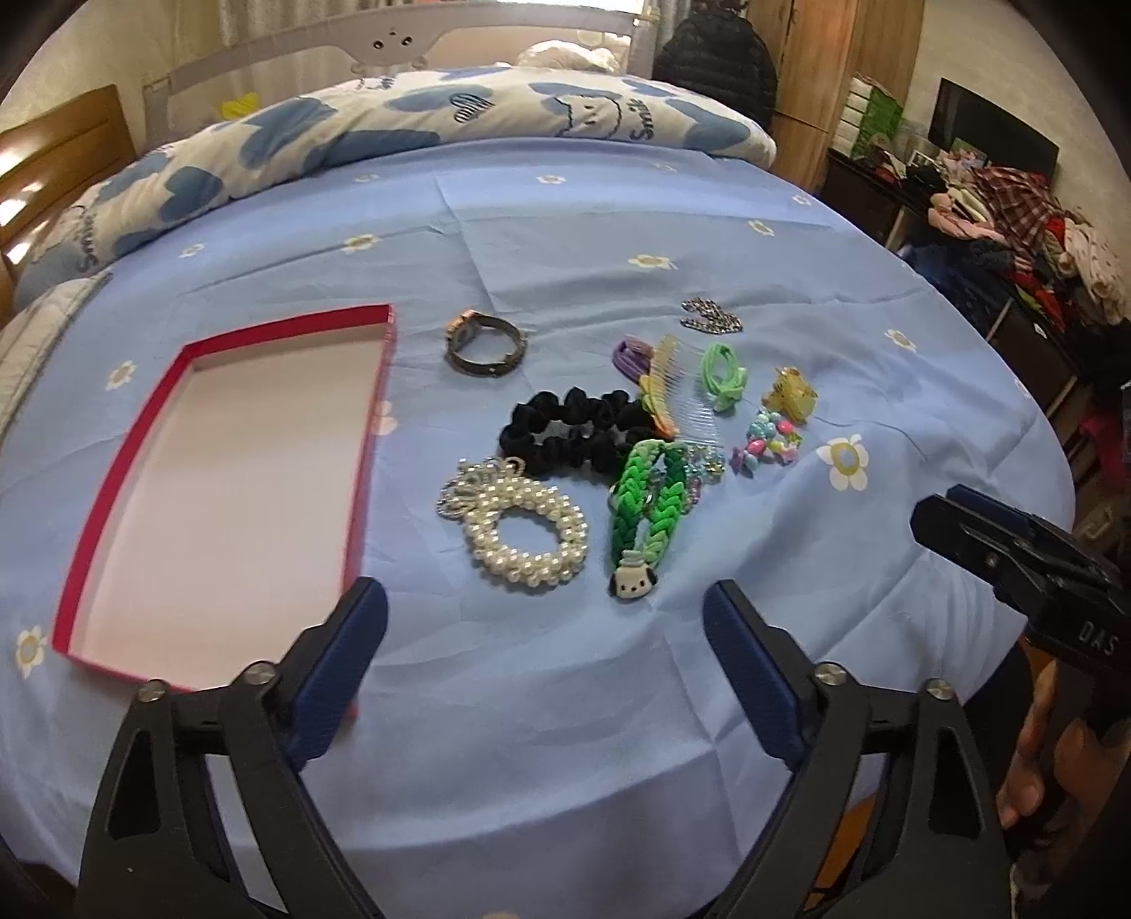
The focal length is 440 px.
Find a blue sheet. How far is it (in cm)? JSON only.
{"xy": [555, 754], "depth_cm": 14.6}
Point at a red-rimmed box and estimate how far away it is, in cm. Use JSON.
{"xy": [221, 541], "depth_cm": 20.1}
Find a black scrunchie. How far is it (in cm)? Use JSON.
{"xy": [618, 419], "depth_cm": 25.4}
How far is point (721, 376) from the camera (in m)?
0.29
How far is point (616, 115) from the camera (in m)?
0.74
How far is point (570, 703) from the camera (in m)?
0.16
